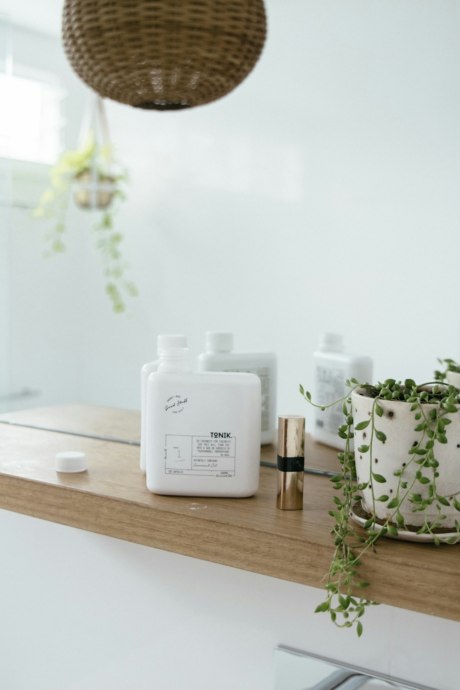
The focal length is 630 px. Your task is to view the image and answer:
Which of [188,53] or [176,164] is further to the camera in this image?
[176,164]

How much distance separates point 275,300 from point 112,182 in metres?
0.60

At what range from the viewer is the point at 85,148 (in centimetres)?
168

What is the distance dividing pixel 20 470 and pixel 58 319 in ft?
3.50

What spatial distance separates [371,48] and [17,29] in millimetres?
1008

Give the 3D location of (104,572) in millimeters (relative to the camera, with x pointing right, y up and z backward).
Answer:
(-153, -277, -773)

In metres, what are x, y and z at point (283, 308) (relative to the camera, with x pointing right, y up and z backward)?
(0.11, 0.07, -1.27)

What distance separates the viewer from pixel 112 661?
78 centimetres

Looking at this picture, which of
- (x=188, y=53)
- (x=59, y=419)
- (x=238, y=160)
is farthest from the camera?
(x=238, y=160)

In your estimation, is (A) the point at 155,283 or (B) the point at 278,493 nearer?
(B) the point at 278,493

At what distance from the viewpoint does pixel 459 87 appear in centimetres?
93

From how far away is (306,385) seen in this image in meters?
1.08

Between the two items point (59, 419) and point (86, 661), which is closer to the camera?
point (86, 661)

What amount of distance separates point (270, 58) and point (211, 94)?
50 cm

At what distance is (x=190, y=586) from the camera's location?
2.32ft

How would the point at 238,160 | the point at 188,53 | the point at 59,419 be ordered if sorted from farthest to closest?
the point at 238,160, the point at 59,419, the point at 188,53

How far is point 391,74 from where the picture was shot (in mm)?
1059

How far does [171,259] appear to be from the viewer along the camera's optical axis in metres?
1.51

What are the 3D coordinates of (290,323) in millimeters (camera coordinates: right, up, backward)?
(119, 43, -1249)

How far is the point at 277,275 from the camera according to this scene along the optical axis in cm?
129

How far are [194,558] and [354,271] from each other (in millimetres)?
673

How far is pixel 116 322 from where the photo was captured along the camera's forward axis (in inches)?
65.2

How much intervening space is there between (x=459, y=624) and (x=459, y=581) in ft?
0.39
